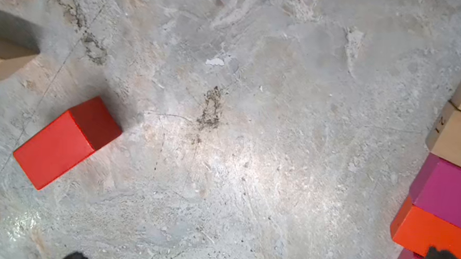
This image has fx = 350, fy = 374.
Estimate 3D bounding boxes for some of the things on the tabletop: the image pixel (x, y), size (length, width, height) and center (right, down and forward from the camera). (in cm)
- red wooden block: [87, 127], [5.9, 2.9, 3.0], [-10.2, 0.5, 23.7] cm

